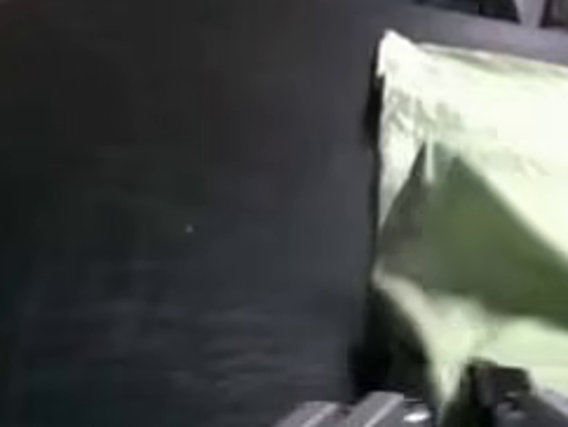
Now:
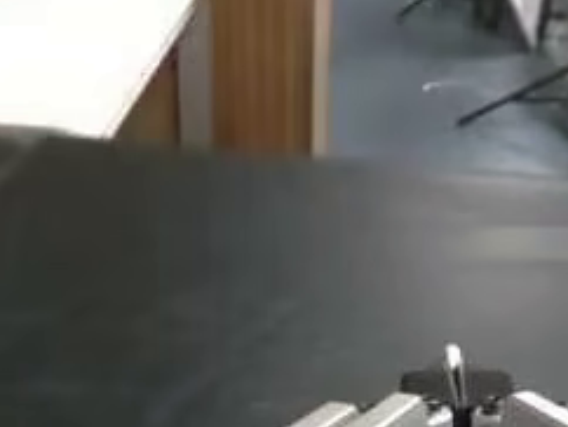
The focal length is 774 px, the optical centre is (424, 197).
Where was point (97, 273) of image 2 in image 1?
[136, 11]
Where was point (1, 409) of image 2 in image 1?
[69, 53]
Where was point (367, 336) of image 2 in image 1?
[327, 63]
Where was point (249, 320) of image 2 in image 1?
[244, 44]
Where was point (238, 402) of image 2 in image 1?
[231, 74]
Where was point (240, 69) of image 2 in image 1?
out of view
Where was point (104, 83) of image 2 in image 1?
out of view
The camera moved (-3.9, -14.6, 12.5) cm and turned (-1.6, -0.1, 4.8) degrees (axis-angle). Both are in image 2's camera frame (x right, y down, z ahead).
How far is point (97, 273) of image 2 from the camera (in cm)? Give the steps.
Same point in image 1: (136, 11)
Lens distortion: small
With the camera's turn undone = (136, 11) rotated by (1.6, 0.1, -4.8) degrees = (120, 13)
Disparity in y = 13 - 273 = -260 px
Pixels from centre = 13 - 197 = -184 px
Depth = (focal length · move down - pixels from centre · move ahead) / disparity = (774 · (-14.6) - (-184) · 12.5) / (-260) = (-11300.4 - (-2300)) / (-260) = -9000.4 / (-260) = 34.6 cm
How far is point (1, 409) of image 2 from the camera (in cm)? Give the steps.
Same point in image 1: (69, 53)
Lens distortion: small
With the camera's turn undone = (69, 53) rotated by (1.6, 0.1, -4.8) degrees = (57, 61)
Disparity in y = 61 - 409 = -348 px
Pixels from centre = 61 - 197 = -136 px
Depth = (focal length · move down - pixels from centre · move ahead) / disparity = (774 · (-14.6) - (-136) · 12.5) / (-348) = (-11300.4 - (-1700)) / (-348) = -9600.4 / (-348) = 27.6 cm
